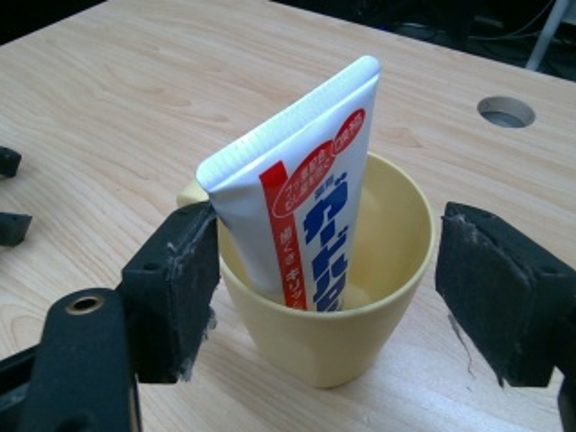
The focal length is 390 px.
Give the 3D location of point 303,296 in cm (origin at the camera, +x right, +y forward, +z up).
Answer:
(0.6, 14.6, -3.0)

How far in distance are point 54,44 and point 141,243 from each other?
365 millimetres

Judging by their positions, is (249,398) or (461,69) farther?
(461,69)

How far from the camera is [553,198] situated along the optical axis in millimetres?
283

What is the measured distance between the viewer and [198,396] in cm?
20.7

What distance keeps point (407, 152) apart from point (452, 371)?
0.180 meters

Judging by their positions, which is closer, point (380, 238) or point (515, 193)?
point (380, 238)

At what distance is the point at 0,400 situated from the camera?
0.062 meters

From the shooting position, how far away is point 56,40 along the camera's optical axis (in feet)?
1.620

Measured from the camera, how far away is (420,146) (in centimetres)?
32.8

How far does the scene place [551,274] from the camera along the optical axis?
2.58 inches

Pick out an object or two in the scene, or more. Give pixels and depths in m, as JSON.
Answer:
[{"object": "yellow cup", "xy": [324, 346], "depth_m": 0.145}]

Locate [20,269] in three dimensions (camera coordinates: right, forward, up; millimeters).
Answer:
(-181, 268, -36)

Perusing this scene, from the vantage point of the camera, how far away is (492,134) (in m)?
0.333

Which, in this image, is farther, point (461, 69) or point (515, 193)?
point (461, 69)

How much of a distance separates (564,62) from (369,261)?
1.962m

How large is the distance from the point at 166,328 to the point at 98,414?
25 mm

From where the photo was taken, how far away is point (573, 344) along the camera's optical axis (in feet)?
0.211
